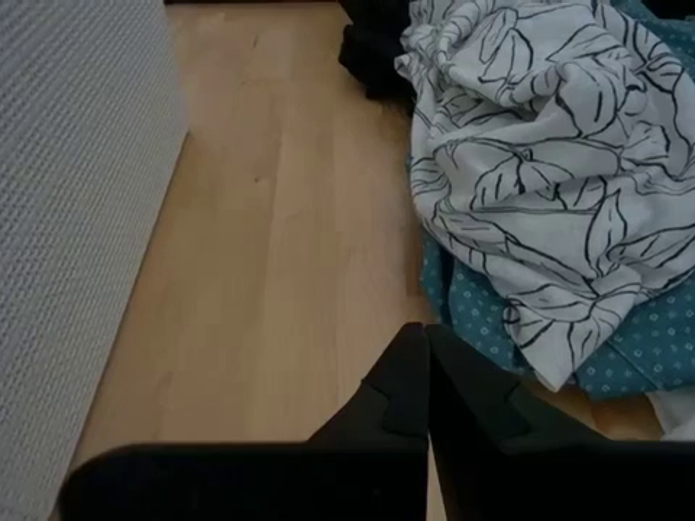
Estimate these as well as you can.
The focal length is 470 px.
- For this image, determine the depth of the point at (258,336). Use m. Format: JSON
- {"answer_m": 0.240}
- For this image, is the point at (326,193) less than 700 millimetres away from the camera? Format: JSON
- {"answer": true}
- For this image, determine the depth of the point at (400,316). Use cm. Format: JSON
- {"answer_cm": 24.5}
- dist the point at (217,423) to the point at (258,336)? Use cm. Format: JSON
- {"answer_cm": 4.6}
